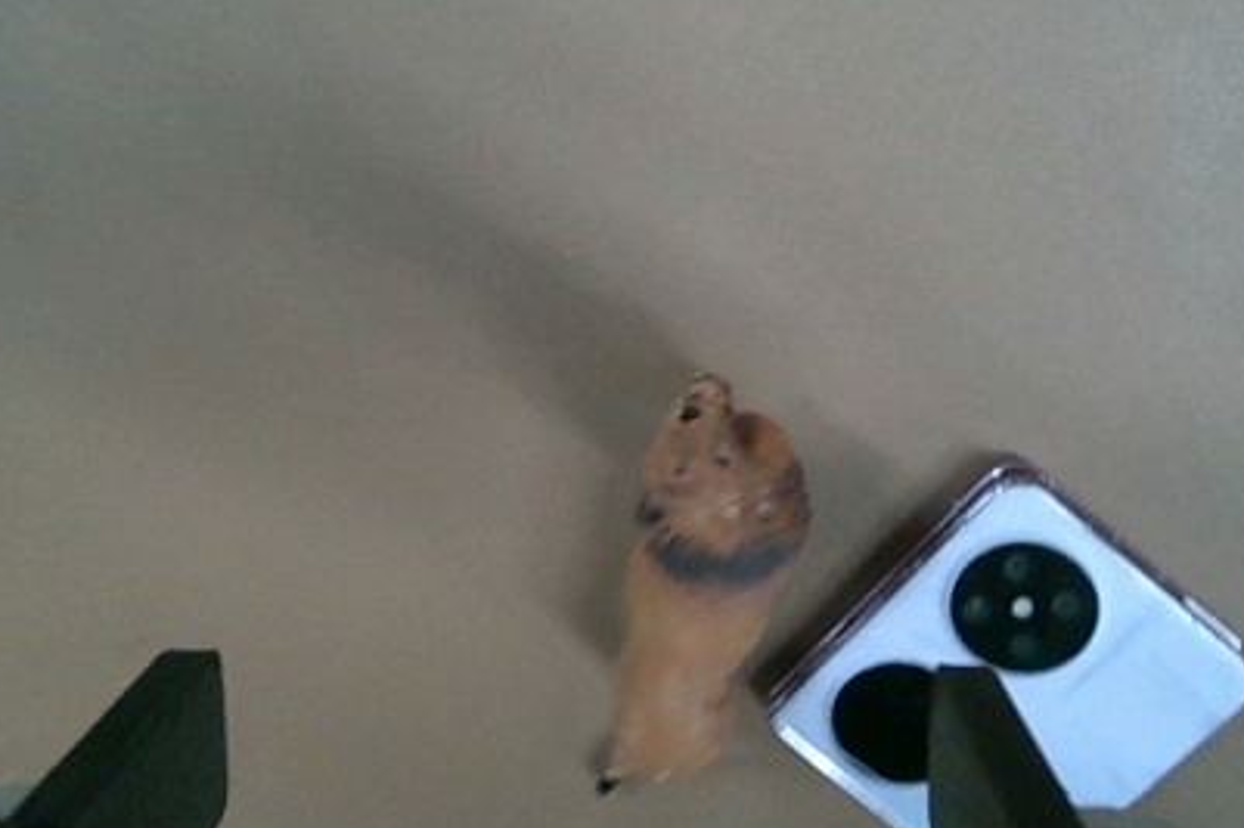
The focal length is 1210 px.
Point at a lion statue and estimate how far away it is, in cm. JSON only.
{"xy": [711, 596], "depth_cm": 22.4}
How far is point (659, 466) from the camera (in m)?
0.217
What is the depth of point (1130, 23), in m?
0.249
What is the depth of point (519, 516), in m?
0.293
